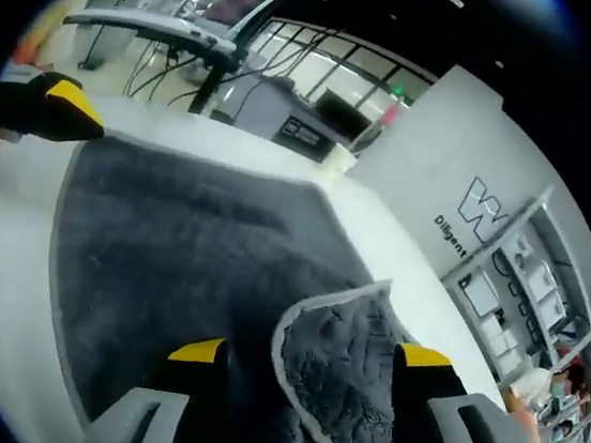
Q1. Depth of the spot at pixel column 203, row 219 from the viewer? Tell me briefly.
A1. Looks like 17.7 centimeters.

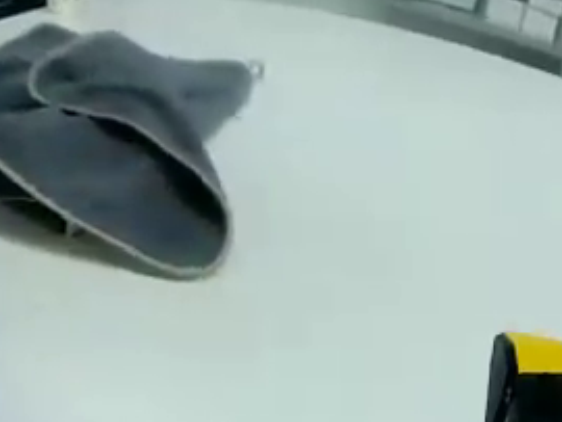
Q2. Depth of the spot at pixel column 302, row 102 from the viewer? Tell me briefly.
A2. Looks like 51.4 centimeters.

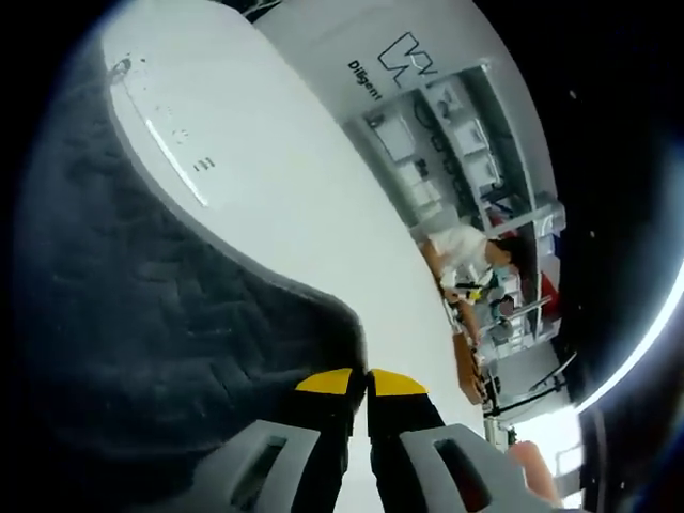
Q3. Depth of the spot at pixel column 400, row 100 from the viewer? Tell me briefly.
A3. Looks like 179.4 centimeters.

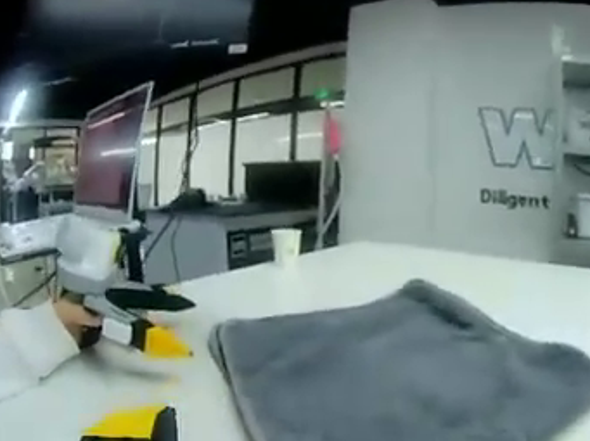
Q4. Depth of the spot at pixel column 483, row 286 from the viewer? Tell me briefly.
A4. Looks like 67.0 centimeters.

